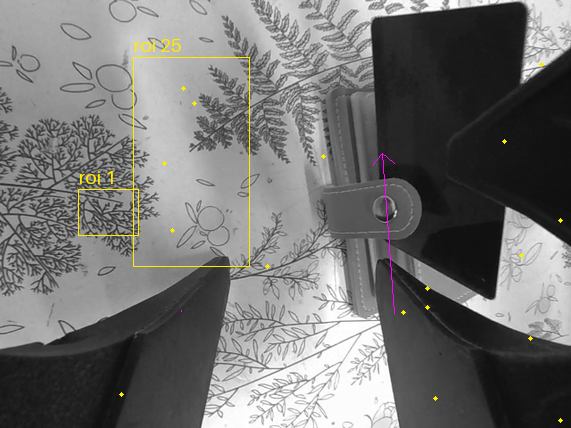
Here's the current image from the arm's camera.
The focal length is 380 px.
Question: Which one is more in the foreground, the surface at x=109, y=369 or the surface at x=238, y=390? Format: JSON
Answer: {"result": "surface at x=109, y=369"}

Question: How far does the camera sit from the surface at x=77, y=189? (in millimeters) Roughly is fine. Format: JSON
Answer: {"result_mm": 134}

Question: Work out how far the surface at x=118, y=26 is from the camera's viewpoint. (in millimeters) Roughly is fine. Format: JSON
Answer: {"result_mm": 137}

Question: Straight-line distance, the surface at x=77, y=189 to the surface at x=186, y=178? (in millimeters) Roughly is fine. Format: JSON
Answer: {"result_mm": 36}

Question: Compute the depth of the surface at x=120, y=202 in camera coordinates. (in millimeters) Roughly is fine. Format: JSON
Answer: {"result_mm": 139}

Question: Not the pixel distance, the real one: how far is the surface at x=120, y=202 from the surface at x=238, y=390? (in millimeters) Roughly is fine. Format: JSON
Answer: {"result_mm": 88}

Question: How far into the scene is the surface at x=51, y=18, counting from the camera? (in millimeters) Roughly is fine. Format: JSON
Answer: {"result_mm": 130}

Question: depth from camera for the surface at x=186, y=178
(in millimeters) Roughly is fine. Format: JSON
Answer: {"result_mm": 148}

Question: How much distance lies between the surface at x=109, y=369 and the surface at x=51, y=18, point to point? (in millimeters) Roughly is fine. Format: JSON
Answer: {"result_mm": 122}

